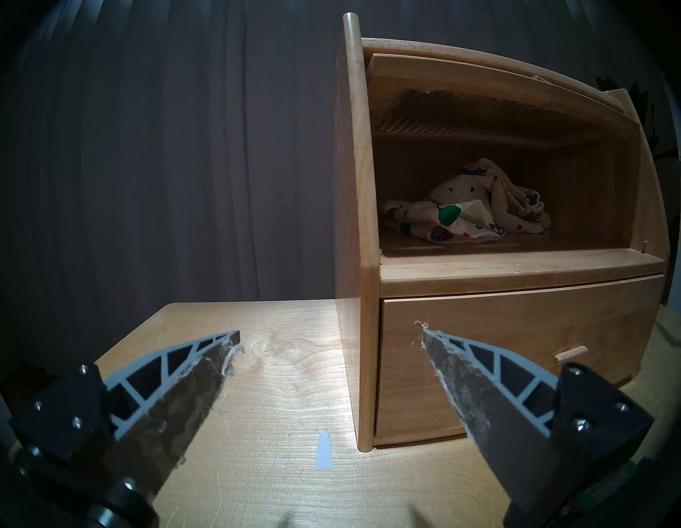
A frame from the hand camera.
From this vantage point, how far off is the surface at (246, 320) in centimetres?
~48.5 centimetres

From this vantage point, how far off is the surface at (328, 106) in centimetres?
~97.1 centimetres

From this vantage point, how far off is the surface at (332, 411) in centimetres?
~27.6 centimetres

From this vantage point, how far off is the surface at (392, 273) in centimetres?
~19.7 centimetres

